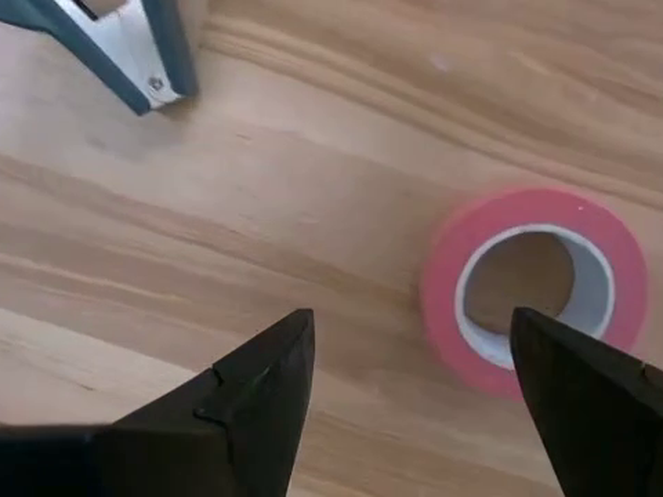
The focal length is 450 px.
the pink tape roll at (533, 289)–the dark stapler remover at (120, 50) distance - 0.140 m
lens-to-spot at pixel (243, 98) distance - 0.143 m
estimated depth of the pink tape roll at (533, 289) - 0.137 m
the spot at pixel (105, 193) → the spot at pixel (243, 98) length - 0.057 m
the spot at pixel (224, 250) distance from the spot at pixel (8, 418) - 0.107 m
camera depth of the dark stapler remover at (120, 50) - 0.128 m
the spot at pixel (544, 267) distance from viewpoint - 0.136 m
front-most of the spot at pixel (362, 196), the spot at pixel (8, 418) - the spot at pixel (362, 196)
